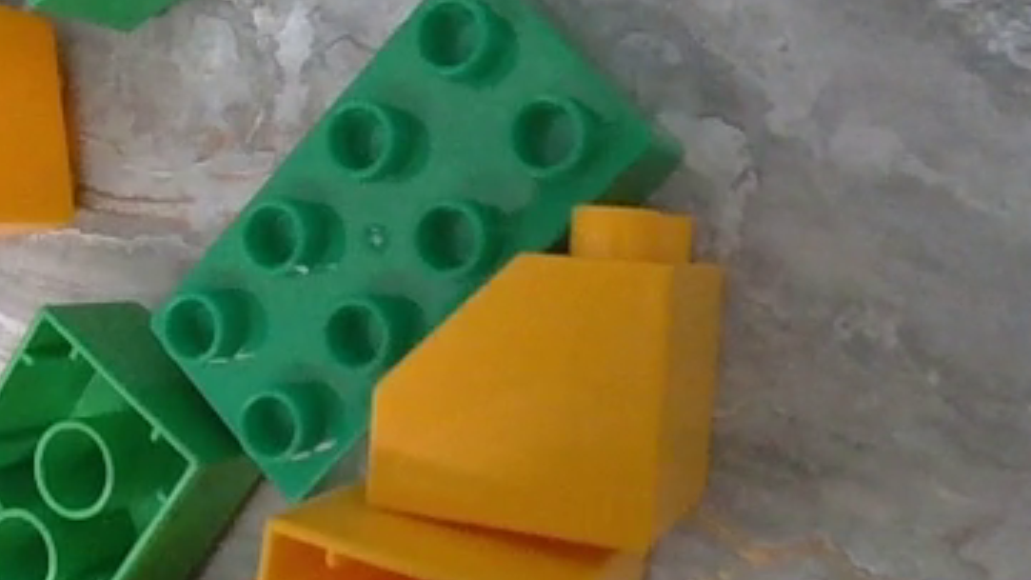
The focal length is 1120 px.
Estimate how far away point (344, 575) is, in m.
0.118
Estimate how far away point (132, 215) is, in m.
0.168
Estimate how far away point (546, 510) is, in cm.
11.3
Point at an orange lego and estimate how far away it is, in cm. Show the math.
Location: (549, 415)
Edges: (531, 532), (558, 259)
Apparent size = √((558 − 531)² + (532 − 259)²) = 274 px
Actual size ≈ 2.8 cm
Depth = focal length × actual size ÷ apparent size = 1120 × 2.8 ÷ 274 = 11.4 cm
